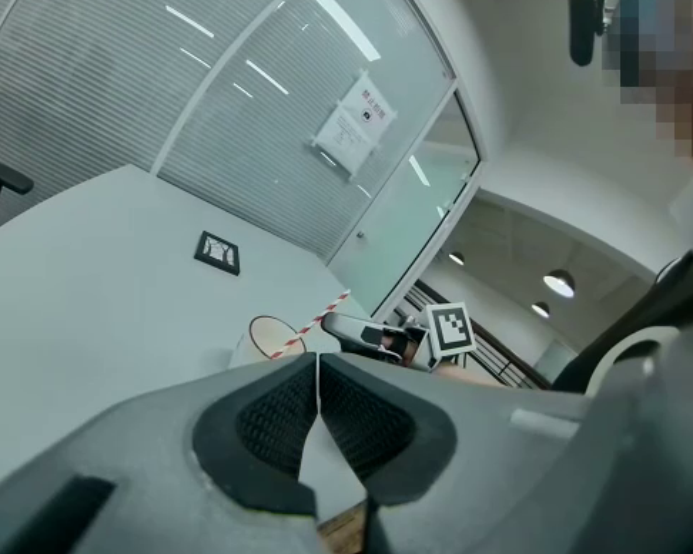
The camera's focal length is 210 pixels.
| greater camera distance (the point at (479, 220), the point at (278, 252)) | point at (479, 220) |
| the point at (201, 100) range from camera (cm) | 55.9 |
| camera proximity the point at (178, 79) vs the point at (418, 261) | point at (178, 79) |
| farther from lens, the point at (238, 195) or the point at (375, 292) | point at (375, 292) |
